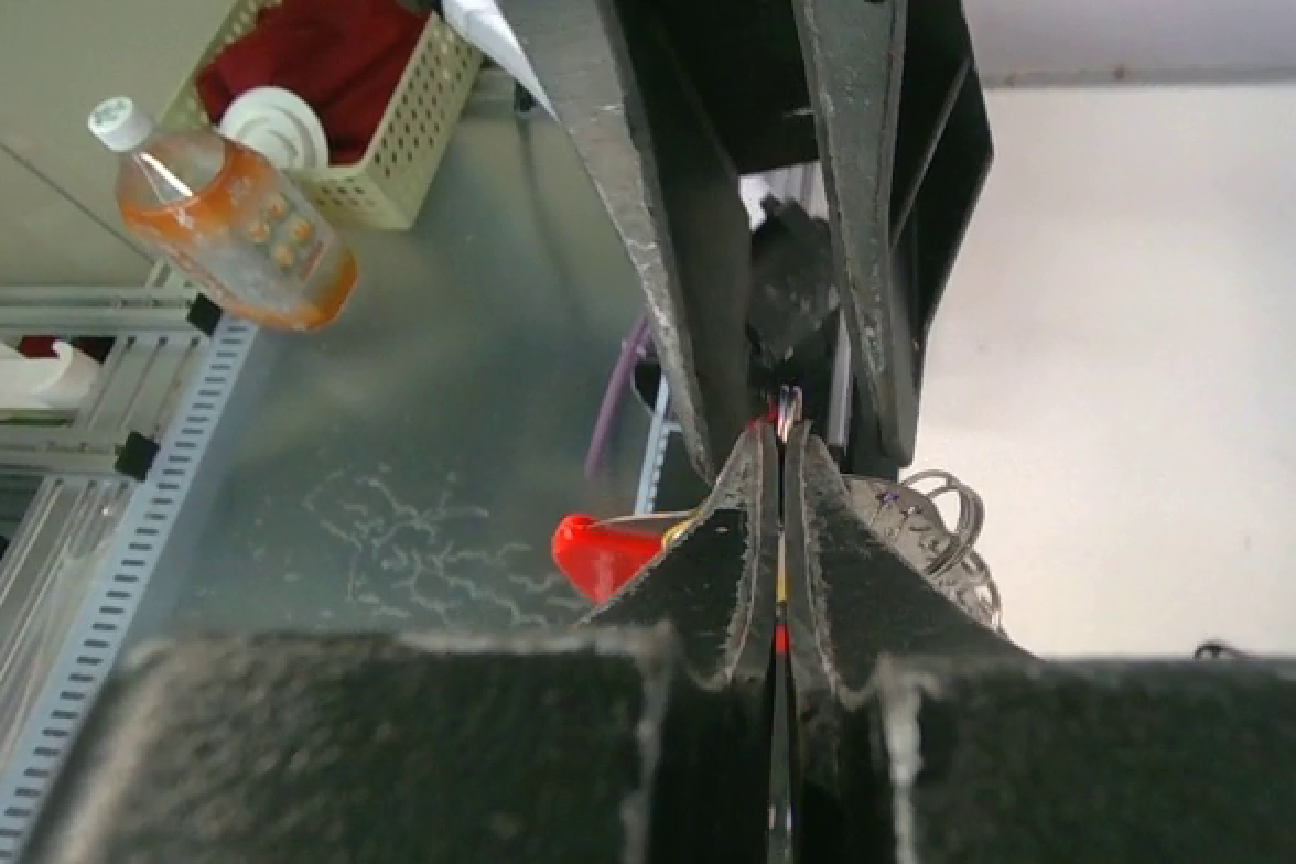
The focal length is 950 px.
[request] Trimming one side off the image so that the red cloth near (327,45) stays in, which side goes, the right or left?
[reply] Right.
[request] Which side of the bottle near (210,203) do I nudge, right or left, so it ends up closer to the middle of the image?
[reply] Left.
